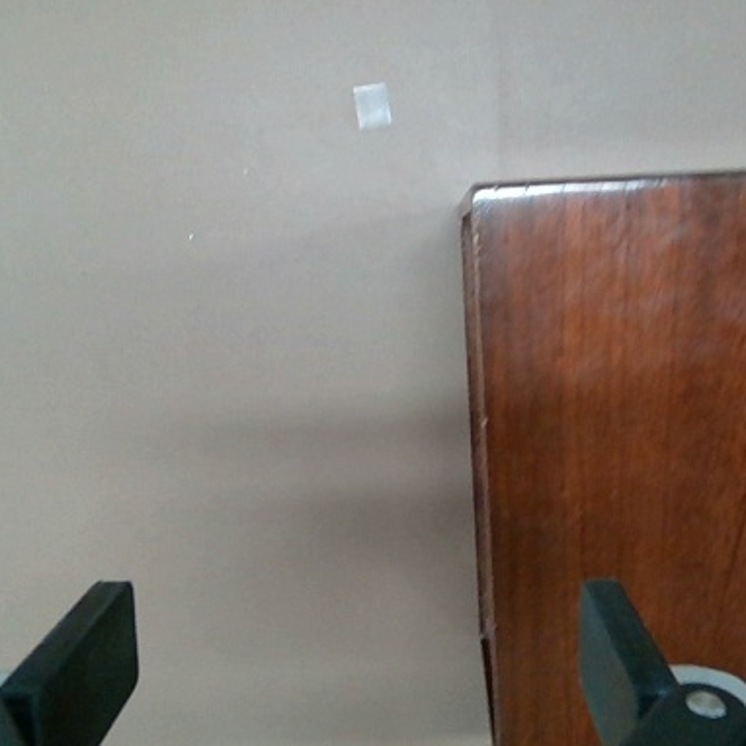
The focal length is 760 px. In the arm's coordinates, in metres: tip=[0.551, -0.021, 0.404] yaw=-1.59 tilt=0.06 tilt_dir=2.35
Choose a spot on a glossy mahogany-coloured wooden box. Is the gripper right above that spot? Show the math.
Glossy mahogany-coloured wooden box: at (745, 377)
Where the gripper would land: (415, 335)
Error right in the picture ≈ 0.163 m
Error up in the picture ≈ 0.008 m, ignoring height (the point only appears below the landing spot because of the viewpoint)
Picture right, in the arm's axes = (cos(yaw), sin(yaw)) = (cos(-1.59), sin(-1.59)) = (-0.019, -1.000)
Picture up, in the arm's axes = (-sin(yaw), cos(yaw)) = (1.000, -0.019)
Move = error right × picture right + error up × picture up = 0.163 × (-0.019, -1.000) + 0.008 × (1.000, -0.019) = (0.005, -0.163) m
Goal = tip + move = (0.551, -0.021) + (0.005, -0.163) = (0.556, -0.184) m
Distance to move = √(0.005² + (-0.163)²) = 0.163 m
Lined up (within 0.02 m)? 0.163 ≥ 0.02, so no
